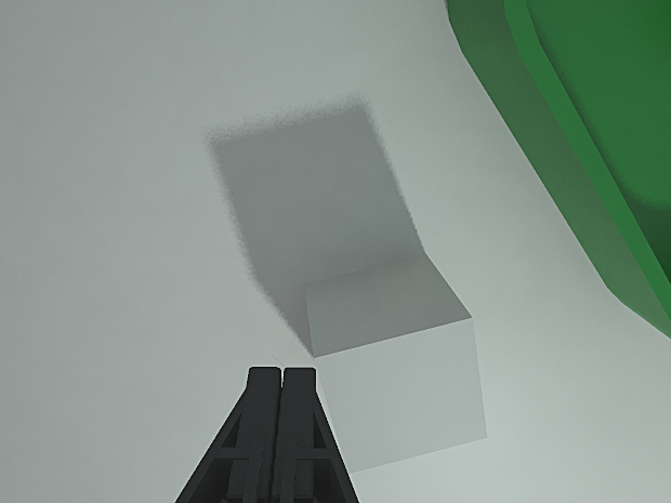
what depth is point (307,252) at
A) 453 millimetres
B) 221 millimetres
B) 221 millimetres
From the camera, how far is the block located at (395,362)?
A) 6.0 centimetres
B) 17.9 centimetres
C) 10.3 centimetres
B) 17.9 centimetres
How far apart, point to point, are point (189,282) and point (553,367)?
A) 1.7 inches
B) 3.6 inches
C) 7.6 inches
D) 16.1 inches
C) 7.6 inches
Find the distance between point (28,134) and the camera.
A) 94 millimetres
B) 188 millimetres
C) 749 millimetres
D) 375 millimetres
B) 188 millimetres
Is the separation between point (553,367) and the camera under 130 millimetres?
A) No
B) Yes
A) No
